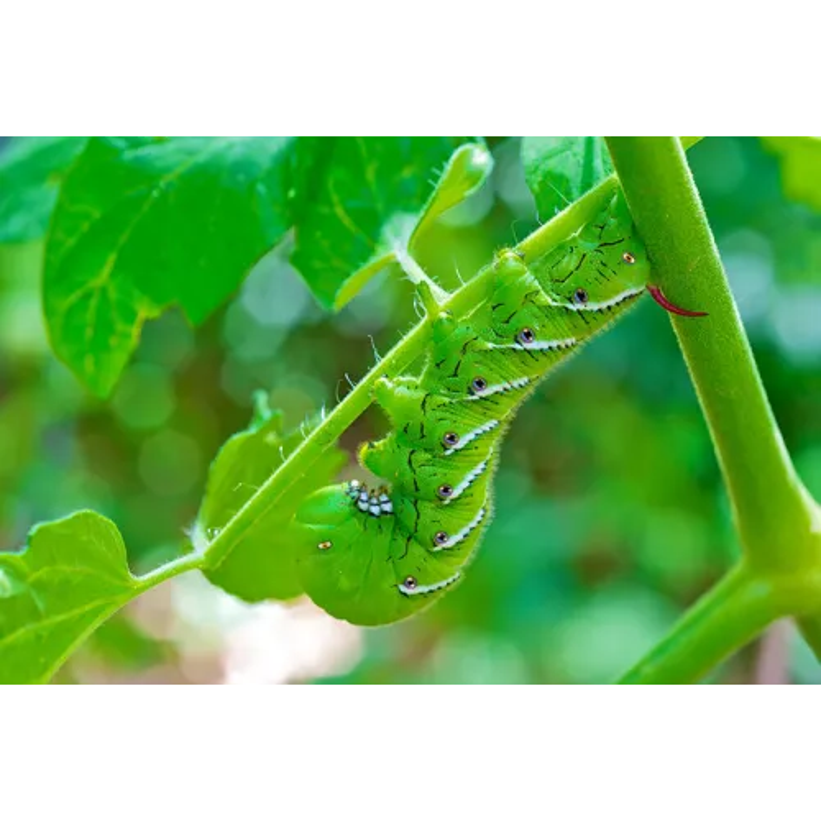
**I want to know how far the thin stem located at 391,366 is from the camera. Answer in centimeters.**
It's roughly 20.5 centimeters from the lens.

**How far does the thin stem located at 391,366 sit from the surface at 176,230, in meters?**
Straight line: 0.069 meters.

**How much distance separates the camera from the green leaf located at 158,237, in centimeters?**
Its depth is about 26.4 centimeters.

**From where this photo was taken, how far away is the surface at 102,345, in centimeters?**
26.9 centimeters or so.

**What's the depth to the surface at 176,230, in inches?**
The camera is 10.3 inches from the surface at 176,230.

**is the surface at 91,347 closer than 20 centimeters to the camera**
Nope.

